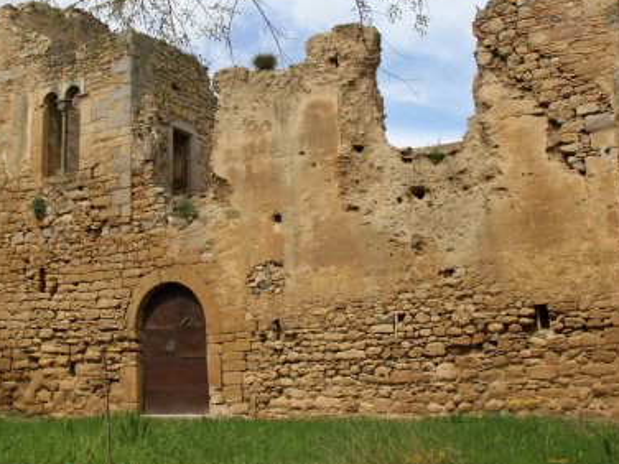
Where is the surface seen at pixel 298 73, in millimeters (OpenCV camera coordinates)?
(-149, -2180, 10786)

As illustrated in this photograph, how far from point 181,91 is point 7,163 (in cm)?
320

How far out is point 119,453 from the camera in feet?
22.1

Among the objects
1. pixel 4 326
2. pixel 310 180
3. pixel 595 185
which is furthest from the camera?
pixel 4 326

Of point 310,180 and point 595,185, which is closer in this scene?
point 595,185

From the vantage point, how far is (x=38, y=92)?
13.0 meters

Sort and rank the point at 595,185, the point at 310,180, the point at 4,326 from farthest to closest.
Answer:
the point at 4,326 → the point at 310,180 → the point at 595,185

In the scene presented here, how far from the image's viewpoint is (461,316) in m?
9.39

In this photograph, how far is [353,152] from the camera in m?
10.3

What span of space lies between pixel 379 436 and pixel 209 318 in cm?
473

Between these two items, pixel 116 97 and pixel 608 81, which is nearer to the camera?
pixel 608 81

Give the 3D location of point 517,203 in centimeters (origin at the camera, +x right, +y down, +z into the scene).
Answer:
(239, -33, 924)

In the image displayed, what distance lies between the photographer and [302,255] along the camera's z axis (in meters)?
10.4

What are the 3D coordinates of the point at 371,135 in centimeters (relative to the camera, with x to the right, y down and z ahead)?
(80, -125, 1024)

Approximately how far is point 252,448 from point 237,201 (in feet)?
15.0

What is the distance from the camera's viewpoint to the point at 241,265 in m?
10.8

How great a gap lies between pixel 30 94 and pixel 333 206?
20.0ft

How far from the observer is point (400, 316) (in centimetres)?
975

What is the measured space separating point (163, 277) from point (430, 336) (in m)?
4.00

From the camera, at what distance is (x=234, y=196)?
11.0 m

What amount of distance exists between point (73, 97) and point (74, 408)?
16.4 feet

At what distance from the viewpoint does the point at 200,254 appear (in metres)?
11.1
